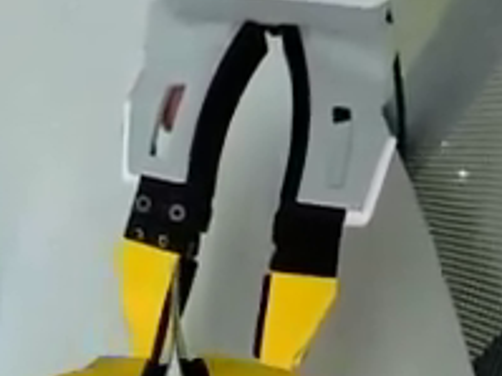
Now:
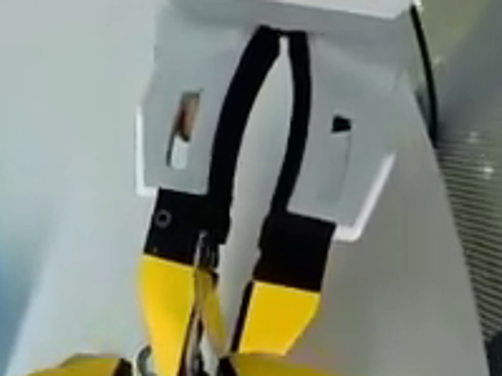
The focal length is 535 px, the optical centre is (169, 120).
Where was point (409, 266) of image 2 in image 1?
[386, 289]
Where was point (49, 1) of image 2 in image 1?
out of view
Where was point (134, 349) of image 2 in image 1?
out of view
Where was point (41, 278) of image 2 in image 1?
out of view
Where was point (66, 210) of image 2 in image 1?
[17, 252]
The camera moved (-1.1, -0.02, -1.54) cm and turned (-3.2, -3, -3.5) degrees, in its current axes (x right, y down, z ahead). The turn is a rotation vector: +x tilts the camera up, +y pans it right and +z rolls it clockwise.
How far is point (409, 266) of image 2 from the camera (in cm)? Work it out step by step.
Same point in image 1: (386, 289)
Lens distortion: too large to triangulate
Depth ≈ 22.9 cm
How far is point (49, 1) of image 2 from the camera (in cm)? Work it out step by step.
Same point in image 1: out of view, so can't triangulate
Depth ≈ 43.7 cm
